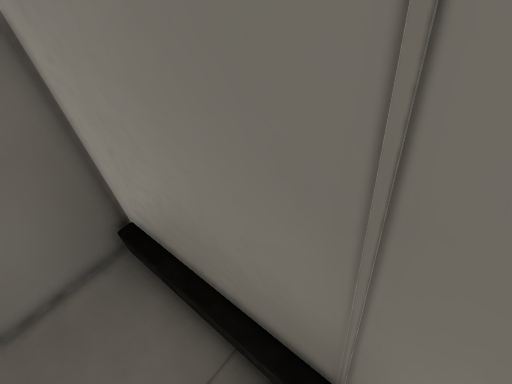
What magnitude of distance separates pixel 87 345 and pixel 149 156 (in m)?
0.420

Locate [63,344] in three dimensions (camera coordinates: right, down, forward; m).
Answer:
(-0.357, 0.283, 0.554)

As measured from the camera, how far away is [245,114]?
7.44 inches

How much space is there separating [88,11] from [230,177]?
178 mm

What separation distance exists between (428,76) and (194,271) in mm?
513

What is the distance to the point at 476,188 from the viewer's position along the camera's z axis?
12.0 cm

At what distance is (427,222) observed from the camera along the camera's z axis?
14.6cm

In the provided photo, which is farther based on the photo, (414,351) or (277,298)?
(277,298)

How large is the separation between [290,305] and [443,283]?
0.196 meters

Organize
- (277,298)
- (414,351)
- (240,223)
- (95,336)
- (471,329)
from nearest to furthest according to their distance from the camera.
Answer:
(471,329) < (414,351) < (240,223) < (277,298) < (95,336)

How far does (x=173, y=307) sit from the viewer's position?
0.580 m

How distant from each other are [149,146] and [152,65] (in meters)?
0.120

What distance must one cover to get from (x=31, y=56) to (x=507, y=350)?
1.978 ft

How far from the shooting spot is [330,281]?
0.242 m

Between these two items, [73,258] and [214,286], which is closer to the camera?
[214,286]

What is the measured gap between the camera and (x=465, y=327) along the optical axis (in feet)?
0.560

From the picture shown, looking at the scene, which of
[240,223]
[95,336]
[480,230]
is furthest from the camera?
[95,336]

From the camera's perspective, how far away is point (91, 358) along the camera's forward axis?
1.734 ft

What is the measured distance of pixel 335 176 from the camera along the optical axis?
0.553ft

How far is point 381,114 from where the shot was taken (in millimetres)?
129

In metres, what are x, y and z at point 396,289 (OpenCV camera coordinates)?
(0.090, 0.063, 0.192)

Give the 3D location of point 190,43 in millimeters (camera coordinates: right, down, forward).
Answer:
(-40, -91, 184)

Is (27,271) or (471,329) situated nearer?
(471,329)
